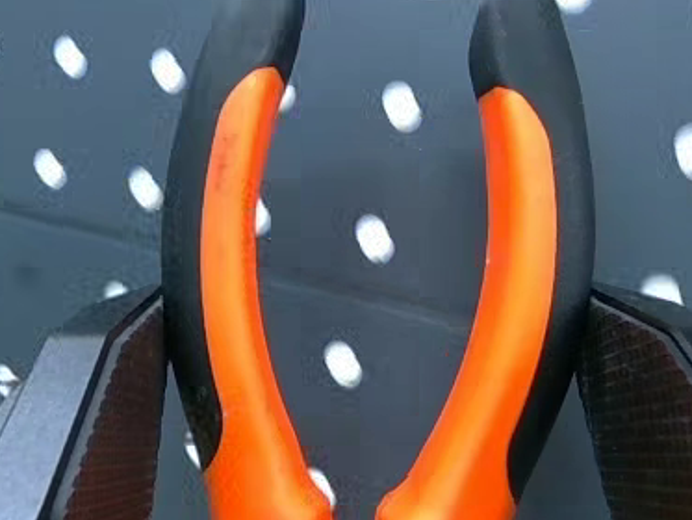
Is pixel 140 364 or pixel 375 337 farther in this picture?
pixel 375 337

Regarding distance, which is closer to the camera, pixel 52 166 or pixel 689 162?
pixel 689 162

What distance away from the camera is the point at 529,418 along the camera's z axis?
0.273 feet

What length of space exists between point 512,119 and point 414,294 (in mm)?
50

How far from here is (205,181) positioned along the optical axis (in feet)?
0.279

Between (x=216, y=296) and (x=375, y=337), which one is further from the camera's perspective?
(x=375, y=337)

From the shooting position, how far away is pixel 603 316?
87 mm

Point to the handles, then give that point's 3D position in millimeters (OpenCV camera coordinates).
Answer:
(247,348), at (-11, 10, 84)

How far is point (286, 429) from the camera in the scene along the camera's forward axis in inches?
3.33

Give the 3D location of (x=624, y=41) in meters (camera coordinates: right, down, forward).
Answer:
(0.045, -0.036, 0.122)

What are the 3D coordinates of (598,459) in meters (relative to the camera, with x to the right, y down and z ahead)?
(0.030, 0.024, 0.092)

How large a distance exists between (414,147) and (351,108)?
1.4 centimetres

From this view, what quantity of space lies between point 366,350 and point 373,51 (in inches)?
2.11

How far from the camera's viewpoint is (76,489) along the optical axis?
6.2cm

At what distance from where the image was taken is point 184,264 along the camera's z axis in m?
0.084

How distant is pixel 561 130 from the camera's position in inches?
3.41

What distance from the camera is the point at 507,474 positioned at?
0.083m

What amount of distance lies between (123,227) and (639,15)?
10.0cm
